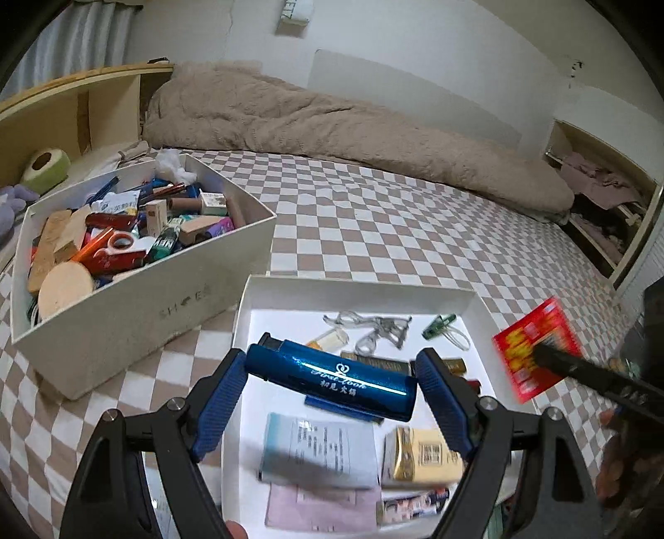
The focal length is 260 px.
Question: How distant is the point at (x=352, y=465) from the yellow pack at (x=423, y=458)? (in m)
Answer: Estimated: 0.062m.

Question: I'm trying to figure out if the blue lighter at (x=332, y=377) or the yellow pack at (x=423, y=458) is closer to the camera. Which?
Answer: The blue lighter is in front.

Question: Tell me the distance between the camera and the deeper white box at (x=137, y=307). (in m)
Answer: The deeper white box at (x=137, y=307) sits about 0.178m away.

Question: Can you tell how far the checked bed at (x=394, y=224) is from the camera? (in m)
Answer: Somewhere near 0.518m.

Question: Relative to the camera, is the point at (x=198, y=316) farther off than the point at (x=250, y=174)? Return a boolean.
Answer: false

